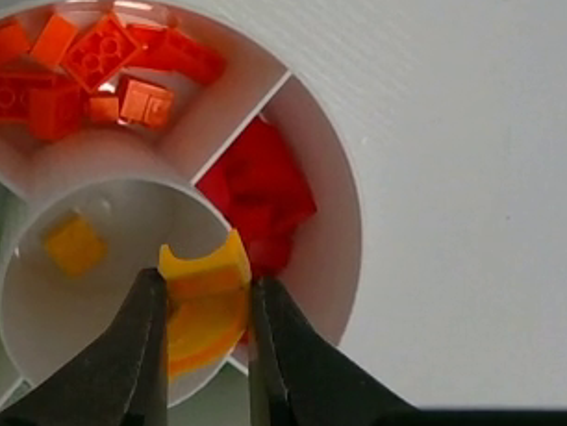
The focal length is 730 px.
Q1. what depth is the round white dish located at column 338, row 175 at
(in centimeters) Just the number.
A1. 22.6

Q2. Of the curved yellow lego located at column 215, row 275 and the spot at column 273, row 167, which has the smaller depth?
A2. curved yellow lego located at column 215, row 275

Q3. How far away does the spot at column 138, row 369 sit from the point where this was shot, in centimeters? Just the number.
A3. 9.2

